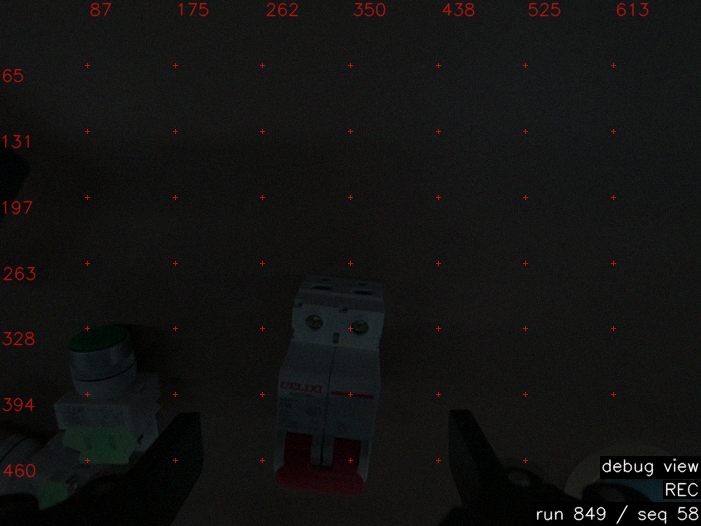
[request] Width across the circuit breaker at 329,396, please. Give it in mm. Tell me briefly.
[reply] Close to 36 mm.
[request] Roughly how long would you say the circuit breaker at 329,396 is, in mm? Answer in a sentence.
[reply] I'd say 89 mm.
